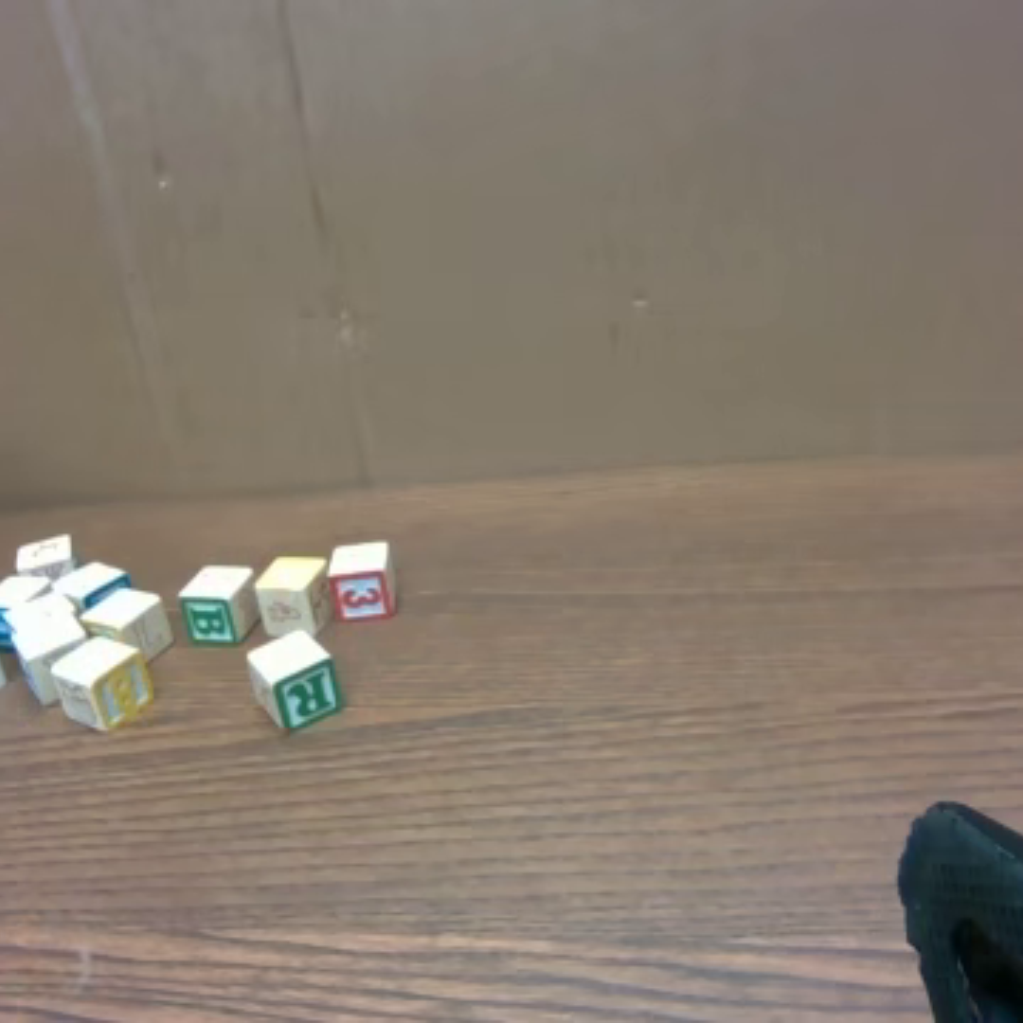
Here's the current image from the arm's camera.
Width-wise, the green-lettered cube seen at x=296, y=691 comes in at 38 mm.
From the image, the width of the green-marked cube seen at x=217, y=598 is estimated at 38 mm.
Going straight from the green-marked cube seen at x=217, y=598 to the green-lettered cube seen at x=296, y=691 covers 93 mm.
